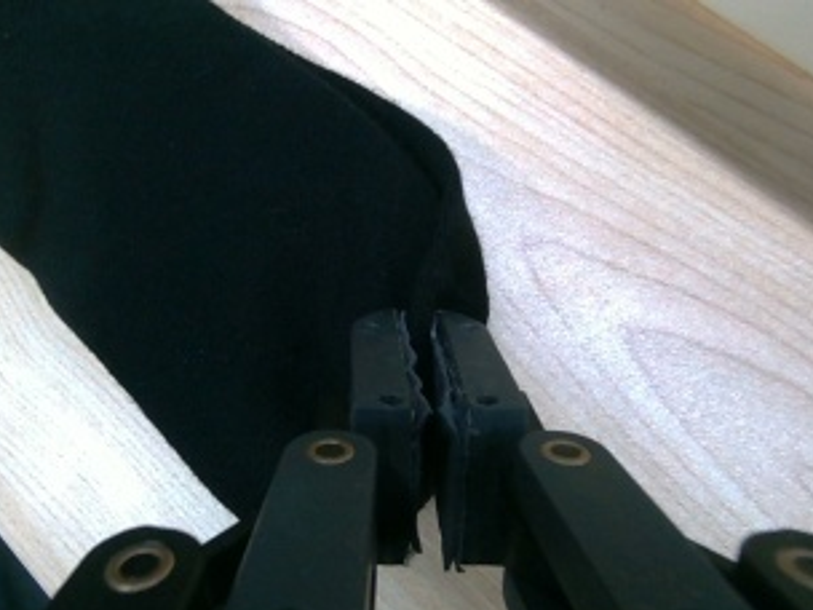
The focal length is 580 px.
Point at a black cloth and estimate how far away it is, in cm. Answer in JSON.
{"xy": [223, 204], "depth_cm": 12.3}
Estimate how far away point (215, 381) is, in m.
0.12
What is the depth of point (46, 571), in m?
0.14
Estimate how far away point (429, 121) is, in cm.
13.1
